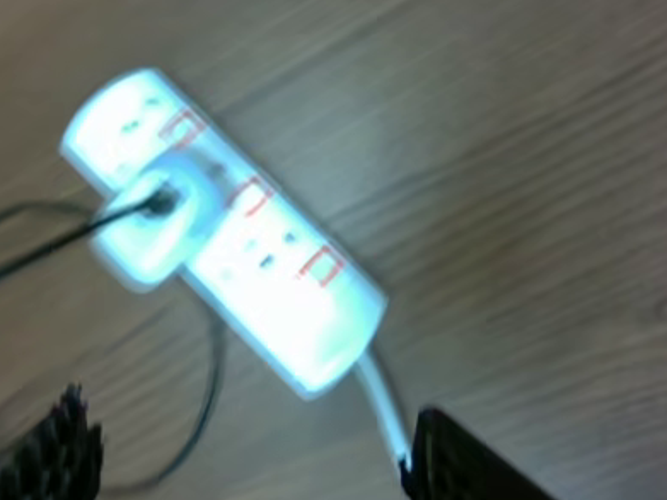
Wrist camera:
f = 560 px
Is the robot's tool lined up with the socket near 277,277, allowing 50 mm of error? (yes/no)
No

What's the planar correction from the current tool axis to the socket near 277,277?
Right by 7 mm, down by 77 mm

